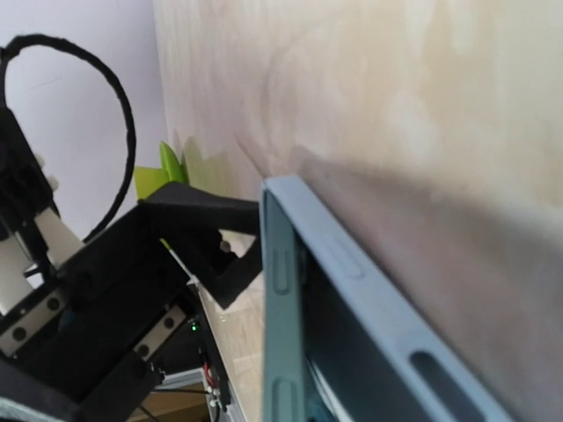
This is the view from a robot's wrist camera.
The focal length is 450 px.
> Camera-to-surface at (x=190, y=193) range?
Looks like 197 millimeters.
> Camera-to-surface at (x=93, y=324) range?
Looks like 187 millimeters.
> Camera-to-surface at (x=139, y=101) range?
Looks like 645 millimeters.
